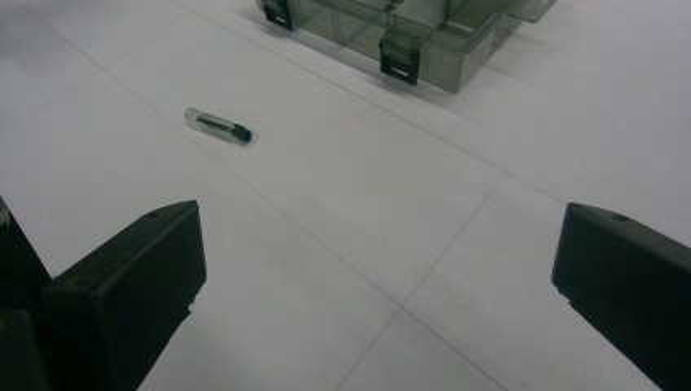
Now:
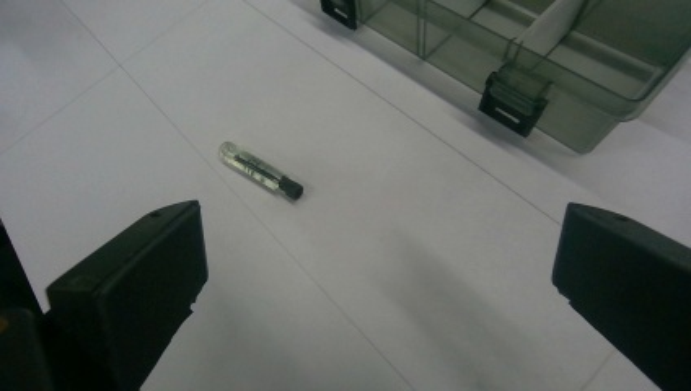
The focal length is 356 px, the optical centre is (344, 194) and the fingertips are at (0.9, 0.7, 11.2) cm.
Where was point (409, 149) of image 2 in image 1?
[333, 103]
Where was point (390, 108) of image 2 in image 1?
[319, 79]
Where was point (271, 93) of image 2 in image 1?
[227, 77]
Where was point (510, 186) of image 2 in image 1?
[405, 118]
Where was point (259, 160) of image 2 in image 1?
[216, 117]
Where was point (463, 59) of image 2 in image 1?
[370, 41]
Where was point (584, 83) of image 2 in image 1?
[436, 33]
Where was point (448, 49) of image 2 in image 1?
[360, 36]
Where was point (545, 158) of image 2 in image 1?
[428, 99]
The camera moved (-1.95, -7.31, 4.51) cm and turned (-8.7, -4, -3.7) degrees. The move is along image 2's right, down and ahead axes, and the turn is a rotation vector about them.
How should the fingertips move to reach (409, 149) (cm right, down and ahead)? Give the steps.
Match in image 1: (333, 103)
Lens distortion: small
Without the rotation = (333, 103) rotated by (8.7, 4, 3.7) degrees = (366, 43)
Parallax in y = 43 - 149 = -106 px
Pixels from centre = 43 - 194 = -151 px
Depth = (focal length · move down - pixels from centre · move ahead) / parallax = (356 · (-7.31) - (-151) · 4.51) / (-106) = (-2602.36 - (-681.01)) / (-106) = -1921.35 / (-106) = 18.1 cm
Right of the camera = (x - centre x) · depth / focal length = (409 - 344) · 18.1 / 356 = 3.3 cm
Down from the camera = (y - centre y) · depth / focal length = (149 - 194) · 18.1 / 356 = -2.3 cm
From the fingertips = (right, down, depth) - fingertips = (3.3, -2.3, 18.1) - (0.9, 0.7, 11.2) = (2.4, -3.0, 6.9) cm
Between the fingers? no
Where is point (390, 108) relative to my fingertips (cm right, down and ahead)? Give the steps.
Match in image 1: (319, 79)
Lens distortion: small
Without the rotation = (319, 79) rotated by (8.7, 4, 3.7) degrees = (353, 15)
Parallax in y = 15 - 108 = -93 px
Pixels from centre = 15 - 194 = -179 px
Depth = (focal length · move down - pixels from centre · move ahead) / parallax = (356 · (-7.31) - (-179) · 4.51) / (-93) = (-2602.36 - (-807.29)) / (-93) = -1795.07 / (-93) = 19.3 cm
Right of the camera = (x - centre x) · depth / focal length = (390 - 344) · 19.3 / 356 = 2.5 cm
Down from the camera = (y - centre y) · depth / focal length = (108 - 194) · 19.3 / 356 = -4.7 cm
From the fingertips = (right, down, depth) - fingertips = (2.5, -4.7, 19.3) - (0.9, 0.7, 11.2) = (1.6, -5.4, 8.1) cm
Between the fingers? no
